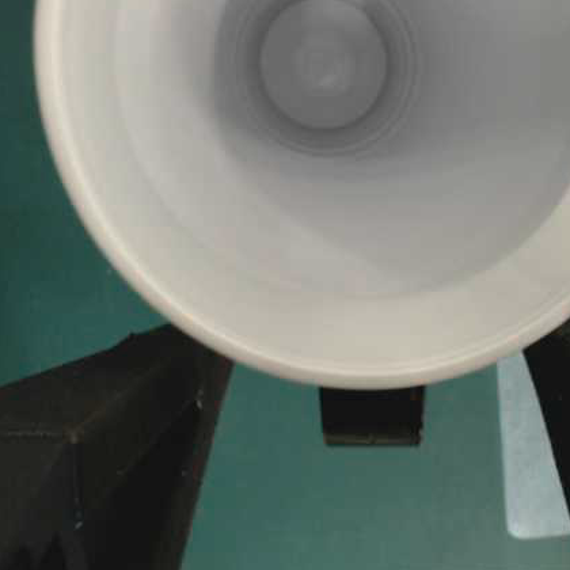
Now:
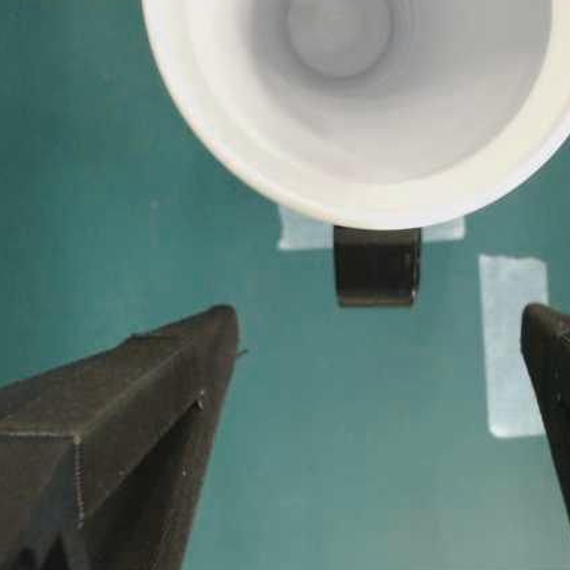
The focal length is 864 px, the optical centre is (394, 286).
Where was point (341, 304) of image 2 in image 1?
[329, 443]
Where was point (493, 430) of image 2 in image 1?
[513, 530]
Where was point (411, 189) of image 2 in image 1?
[415, 313]
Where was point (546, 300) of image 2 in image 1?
out of view
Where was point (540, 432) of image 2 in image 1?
[568, 532]
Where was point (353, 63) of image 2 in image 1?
[342, 110]
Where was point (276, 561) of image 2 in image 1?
out of view
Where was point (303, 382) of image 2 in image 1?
[291, 476]
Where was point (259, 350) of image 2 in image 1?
[240, 441]
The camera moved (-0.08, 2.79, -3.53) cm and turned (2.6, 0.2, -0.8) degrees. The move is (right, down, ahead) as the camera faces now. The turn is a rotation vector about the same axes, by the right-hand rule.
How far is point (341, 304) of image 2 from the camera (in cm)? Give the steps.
In image 1: (329, 443)
Lens distortion: small
Corrected for the turn = (329, 443) rotated by (-2.6, -0.2, 0.8) degrees = (323, 483)
Parallax in y = 483 - 304 = 179 px
Pixels from centre = 483 - 286 = 197 px
Depth = (focal length · move down - pixels from centre · move ahead) / parallax = (864 · 2.79 - 197 · (-3.53)) / 179 = (2410.56 - (-695.41)) / 179 = 3105.97 / 179 = 17.4 cm
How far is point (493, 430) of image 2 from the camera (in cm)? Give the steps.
In image 1: (513, 530)
Lens distortion: small
Corrected for the turn = (513, 530) rotated by (-2.6, -0.2, 0.8) degrees = (508, 574)
Parallax in y = 574 - 430 = 144 px
Pixels from centre = 574 - 286 = 288 px
Depth = (focal length · move down - pixels from centre · move ahead) / parallax = (864 · 2.79 - 288 · (-3.53)) / 144 = (2410.56 - (-1016.64)) / 144 = 3427.2 / 144 = 23.8 cm
